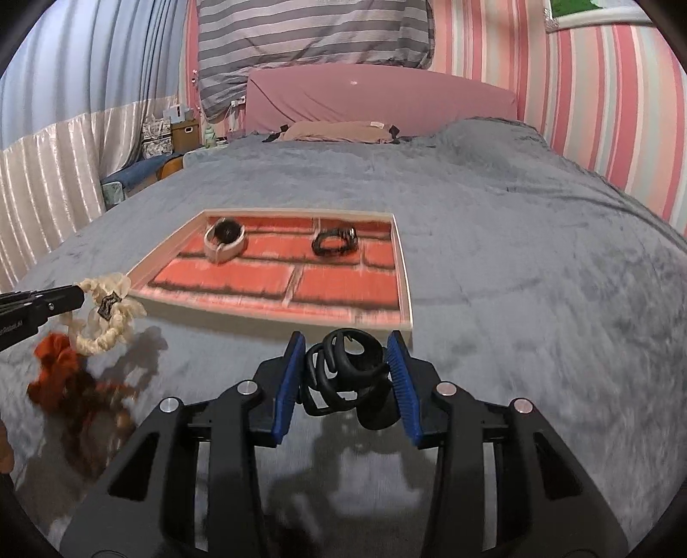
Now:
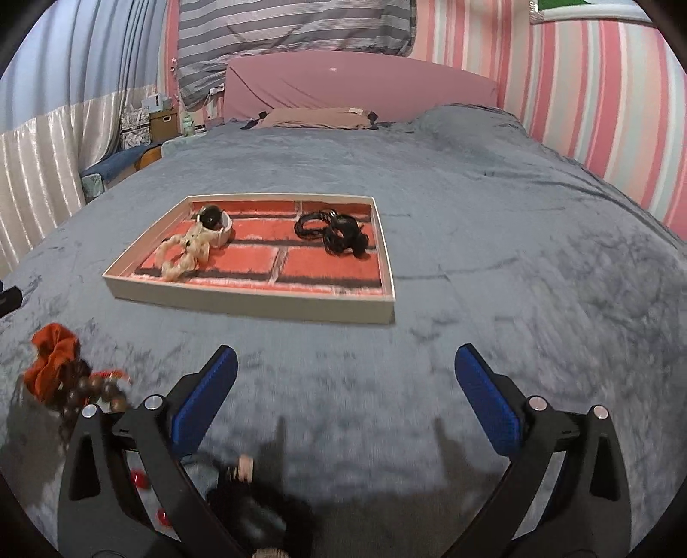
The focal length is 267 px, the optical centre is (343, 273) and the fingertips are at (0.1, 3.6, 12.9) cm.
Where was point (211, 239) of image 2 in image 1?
[226, 255]
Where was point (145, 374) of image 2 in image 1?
[151, 391]
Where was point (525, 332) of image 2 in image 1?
[547, 358]
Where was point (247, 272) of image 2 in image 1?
[260, 291]
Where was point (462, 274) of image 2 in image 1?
[483, 296]
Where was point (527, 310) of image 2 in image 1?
[550, 335]
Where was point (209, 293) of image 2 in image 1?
[219, 313]
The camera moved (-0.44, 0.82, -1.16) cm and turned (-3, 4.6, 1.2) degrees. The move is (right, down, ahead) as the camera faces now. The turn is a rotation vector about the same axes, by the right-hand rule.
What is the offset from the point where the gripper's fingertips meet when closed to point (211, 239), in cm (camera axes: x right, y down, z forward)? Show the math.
Same point in image 1: (226, 255)
Lens distortion: too large to triangulate
Estimated depth ~ 31.6 cm
Right of the camera ~ -17.2 cm
Down from the camera ~ -4.4 cm
Offset = (right, down, depth) - fingertips = (-17.2, -4.4, 31.6) - (0.1, 3.6, 12.9) = (-17.3, -8.0, 18.7) cm
Would the fingertips close on that exact spot? no
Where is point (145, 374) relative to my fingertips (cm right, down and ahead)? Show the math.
Same point in image 1: (151, 391)
Lens distortion: noticeable, but triangulation still works here
Corrected for the turn = (151, 391) rotated by (3, -4.6, -1.2) degrees = (124, 386)
Parallax in x = 124 - 145 = -21 px
Pixels from centre = 124 - 343 = -219 px
Depth = (focal length * move right - pixels from centre * move ahead) / parallax = (267 * (-0.44) - (-219) * (-1.16)) / (-21) = (-117.48 - 254.04) / (-21) = -371.52 / (-21) = 17.7 cm
Right of the camera ~ -17.8 cm
Down from the camera ~ 9.2 cm
Offset = (right, down, depth) - fingertips = (-17.8, 9.2, 17.7) - (0.1, 3.6, 12.9) = (-17.9, 5.6, 4.8) cm
Would the fingertips close on that exact spot? no
